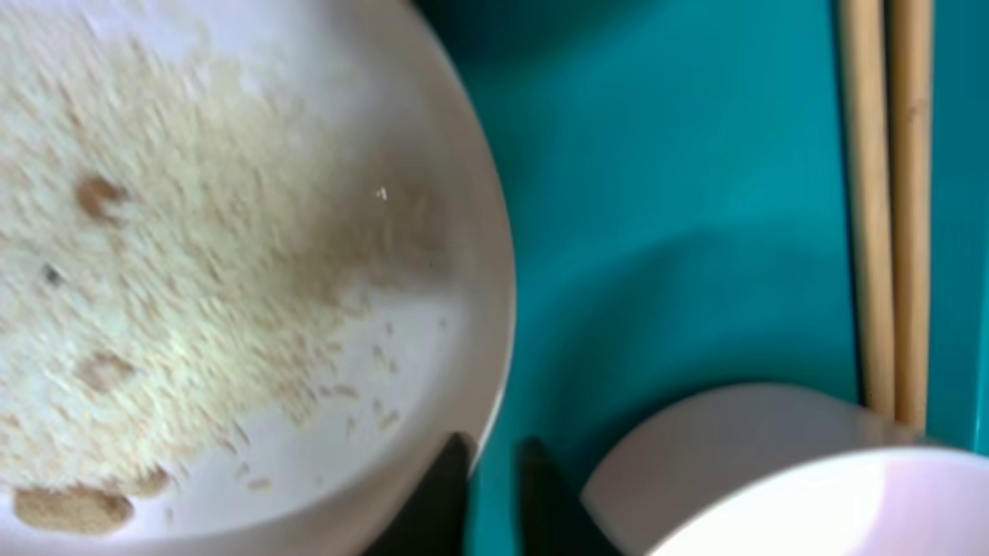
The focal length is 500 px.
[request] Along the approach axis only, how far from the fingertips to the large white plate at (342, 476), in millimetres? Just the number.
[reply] 24
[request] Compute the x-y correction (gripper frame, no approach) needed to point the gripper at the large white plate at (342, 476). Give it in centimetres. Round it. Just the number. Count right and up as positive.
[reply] -4, -3
